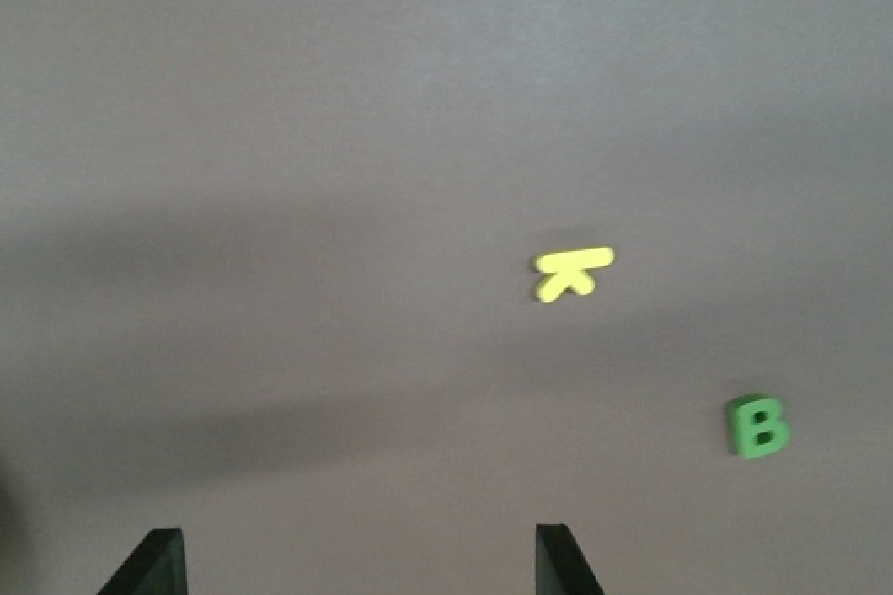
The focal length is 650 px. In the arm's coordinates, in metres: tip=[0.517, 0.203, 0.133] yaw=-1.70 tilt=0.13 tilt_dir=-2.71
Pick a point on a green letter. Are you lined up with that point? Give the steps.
Green letter: at (759, 430)
Going straight down, the gripper lands at: (355, 364)
Gap right in the image ~ 0.197 m
Gap up in the image ~ -0.040 m
Image right, in the arm's axes = (cos(yaw), sin(yaw)) = (cos(-1.70), sin(-1.70)) = (-0.129, -0.992)
Image up, in the arm's axes = (-sin(yaw), cos(yaw)) = (0.992, -0.129)
Move = gap right * image right + gap up * image up = 0.197 * (-0.129, -0.992) + (-0.040) * (0.992, -0.129) = (-0.065, -0.190) m
Goal = tip + move = (0.517, 0.203) + (-0.065, -0.190) = (0.452, 0.013) m
Length of the move = sqrt((-0.065)**2 + (-0.190)**2) = 0.201 m
Lined up (within 0.02 m)? 0.201 >= 0.02, so no
